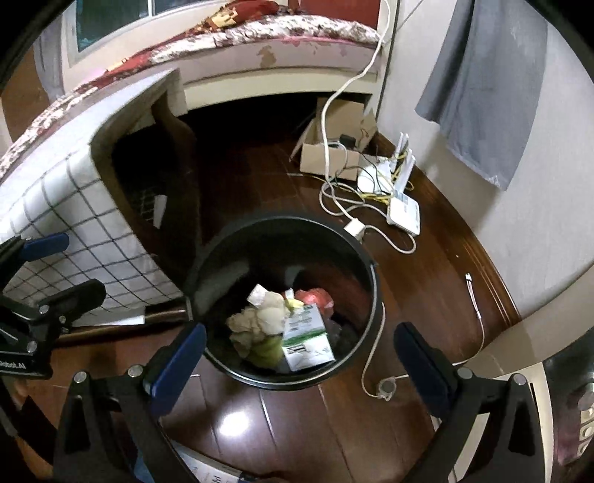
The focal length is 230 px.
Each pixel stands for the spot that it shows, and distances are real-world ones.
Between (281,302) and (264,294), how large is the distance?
0.063 meters

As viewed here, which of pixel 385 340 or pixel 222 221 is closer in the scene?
pixel 385 340

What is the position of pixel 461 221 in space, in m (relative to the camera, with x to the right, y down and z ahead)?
(0.508, -0.109, 0.577)

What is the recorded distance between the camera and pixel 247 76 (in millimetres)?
545

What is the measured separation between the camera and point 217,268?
0.316 meters

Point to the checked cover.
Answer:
(74,219)

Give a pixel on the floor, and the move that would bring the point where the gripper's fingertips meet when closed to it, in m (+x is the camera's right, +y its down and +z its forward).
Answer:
(290,427), offset (-0.018, 0.298, 0.225)

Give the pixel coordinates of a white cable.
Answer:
(387, 388)

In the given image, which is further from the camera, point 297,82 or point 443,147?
point 297,82

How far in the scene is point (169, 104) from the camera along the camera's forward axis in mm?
456

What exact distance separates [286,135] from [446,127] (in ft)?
2.360

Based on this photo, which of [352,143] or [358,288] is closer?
[358,288]

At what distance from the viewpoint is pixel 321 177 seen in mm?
760

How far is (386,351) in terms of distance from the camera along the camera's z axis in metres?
0.444

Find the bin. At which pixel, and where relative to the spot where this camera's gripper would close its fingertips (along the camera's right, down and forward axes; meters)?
(282, 219), offset (-0.024, -0.089, 0.199)

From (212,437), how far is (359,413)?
0.304 m

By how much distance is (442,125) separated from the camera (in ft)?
1.357

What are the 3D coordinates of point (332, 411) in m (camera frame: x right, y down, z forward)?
(0.066, 0.307, 0.375)

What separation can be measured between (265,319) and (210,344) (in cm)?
10.9

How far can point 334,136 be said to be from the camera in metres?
0.840

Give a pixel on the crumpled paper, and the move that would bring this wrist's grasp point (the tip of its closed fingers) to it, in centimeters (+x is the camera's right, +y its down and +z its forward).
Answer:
(260,321), offset (-5.9, 6.3, 20.3)

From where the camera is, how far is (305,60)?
21.28 inches
